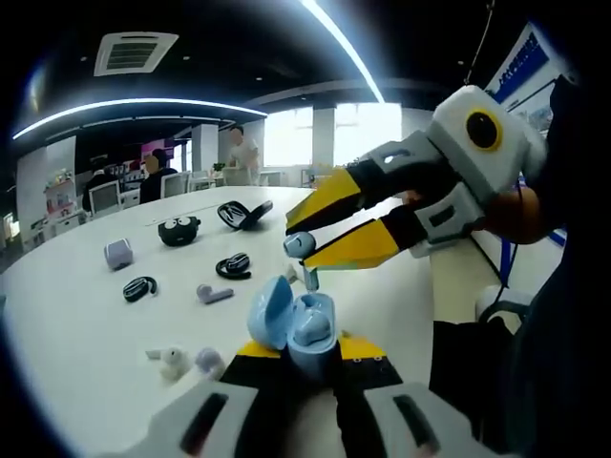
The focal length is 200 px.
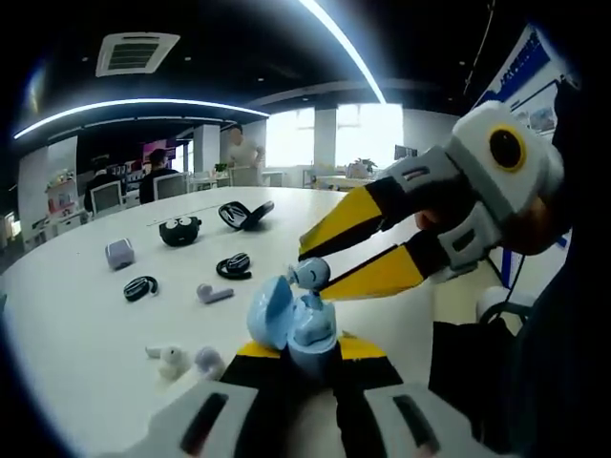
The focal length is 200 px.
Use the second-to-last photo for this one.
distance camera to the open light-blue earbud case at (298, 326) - 0.08 m
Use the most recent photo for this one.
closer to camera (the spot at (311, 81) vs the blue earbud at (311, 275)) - the blue earbud at (311, 275)
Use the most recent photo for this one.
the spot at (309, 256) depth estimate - 0.10 m
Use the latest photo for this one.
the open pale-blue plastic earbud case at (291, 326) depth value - 0.09 m
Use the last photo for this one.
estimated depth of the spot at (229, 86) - 2.93 m
